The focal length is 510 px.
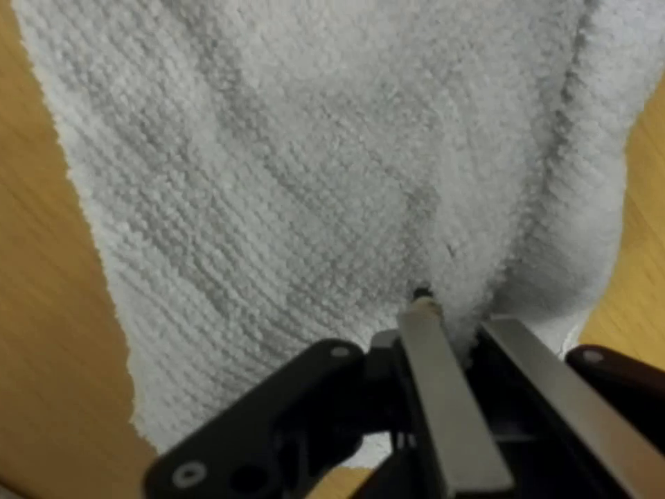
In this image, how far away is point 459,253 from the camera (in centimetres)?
15.3

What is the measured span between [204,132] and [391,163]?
0.05m

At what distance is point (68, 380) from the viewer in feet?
0.64

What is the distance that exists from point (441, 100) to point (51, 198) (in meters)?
0.13

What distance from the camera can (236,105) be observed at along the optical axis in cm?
14.2

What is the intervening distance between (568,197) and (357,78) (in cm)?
7.1

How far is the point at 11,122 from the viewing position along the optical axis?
16.3 cm

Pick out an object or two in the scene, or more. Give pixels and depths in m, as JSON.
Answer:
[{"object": "towel", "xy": [290, 179], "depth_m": 0.150}]

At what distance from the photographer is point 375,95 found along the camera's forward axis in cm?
14.5

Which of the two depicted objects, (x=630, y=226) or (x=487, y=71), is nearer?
(x=487, y=71)

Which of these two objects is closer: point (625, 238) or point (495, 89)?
point (495, 89)

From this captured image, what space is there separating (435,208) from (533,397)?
6.6 cm

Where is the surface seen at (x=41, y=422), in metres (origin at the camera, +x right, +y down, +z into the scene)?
(-0.112, 0.067, 0.200)

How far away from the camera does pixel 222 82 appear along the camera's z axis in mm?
139

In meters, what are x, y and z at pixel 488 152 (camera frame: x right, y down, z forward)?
(0.045, -0.028, 0.146)

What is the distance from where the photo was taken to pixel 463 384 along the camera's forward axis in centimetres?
9.8

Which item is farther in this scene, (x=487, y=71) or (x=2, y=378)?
(x=2, y=378)

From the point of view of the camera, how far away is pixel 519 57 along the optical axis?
13.8cm
